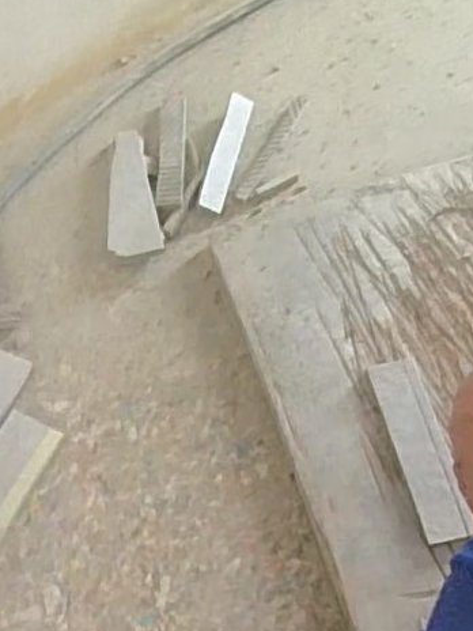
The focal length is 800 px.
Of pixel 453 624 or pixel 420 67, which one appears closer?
pixel 453 624

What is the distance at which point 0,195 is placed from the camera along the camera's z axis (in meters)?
0.796

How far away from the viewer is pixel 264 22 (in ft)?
3.035

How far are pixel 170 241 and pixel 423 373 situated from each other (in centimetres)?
26.1

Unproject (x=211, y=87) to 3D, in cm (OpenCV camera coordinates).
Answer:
(-2.8, -24.7, 86.9)

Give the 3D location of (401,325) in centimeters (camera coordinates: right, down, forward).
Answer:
(14.3, 0.9, 71.0)

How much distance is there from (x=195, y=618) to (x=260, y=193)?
1.320 ft

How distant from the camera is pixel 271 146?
828 millimetres

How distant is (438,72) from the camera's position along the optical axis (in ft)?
2.903

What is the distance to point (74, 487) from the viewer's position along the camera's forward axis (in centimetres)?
65.1

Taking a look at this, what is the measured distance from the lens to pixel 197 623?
604mm

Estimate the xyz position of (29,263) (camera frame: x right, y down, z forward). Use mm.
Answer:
(-199, -50, 760)

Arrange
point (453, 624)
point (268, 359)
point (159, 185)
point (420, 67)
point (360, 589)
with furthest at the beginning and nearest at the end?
point (420, 67) > point (159, 185) > point (268, 359) > point (360, 589) > point (453, 624)

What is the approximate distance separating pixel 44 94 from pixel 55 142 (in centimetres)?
5.0

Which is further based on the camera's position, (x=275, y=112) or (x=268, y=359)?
(x=275, y=112)

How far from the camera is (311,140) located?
836 millimetres

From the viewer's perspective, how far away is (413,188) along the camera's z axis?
2.577ft

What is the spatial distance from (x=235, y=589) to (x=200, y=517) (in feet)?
0.202

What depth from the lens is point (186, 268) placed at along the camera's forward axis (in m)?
0.754

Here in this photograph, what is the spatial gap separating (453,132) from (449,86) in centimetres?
6.5

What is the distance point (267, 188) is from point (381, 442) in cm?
28.5

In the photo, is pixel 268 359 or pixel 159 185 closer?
pixel 268 359

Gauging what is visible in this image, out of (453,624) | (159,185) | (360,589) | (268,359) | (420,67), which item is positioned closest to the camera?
(453,624)
